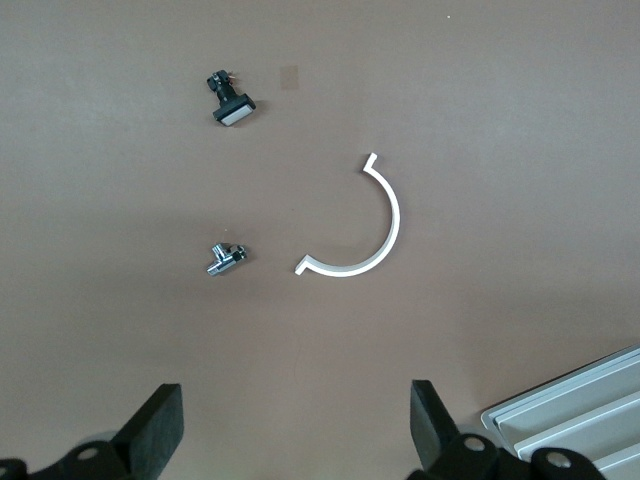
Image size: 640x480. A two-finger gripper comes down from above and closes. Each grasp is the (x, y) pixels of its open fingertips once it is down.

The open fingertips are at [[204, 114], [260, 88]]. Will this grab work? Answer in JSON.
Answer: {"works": true}

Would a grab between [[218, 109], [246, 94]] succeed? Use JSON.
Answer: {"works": false, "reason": "too_narrow"}

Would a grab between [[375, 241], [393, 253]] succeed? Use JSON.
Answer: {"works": true}

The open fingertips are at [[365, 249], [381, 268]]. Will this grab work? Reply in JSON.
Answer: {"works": true}

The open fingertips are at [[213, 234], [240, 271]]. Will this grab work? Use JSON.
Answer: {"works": true}

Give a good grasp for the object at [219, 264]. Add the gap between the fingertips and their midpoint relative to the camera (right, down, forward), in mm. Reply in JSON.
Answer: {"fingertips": [[214, 237], [234, 271]], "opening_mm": 55, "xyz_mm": [-140, 15, 549]}

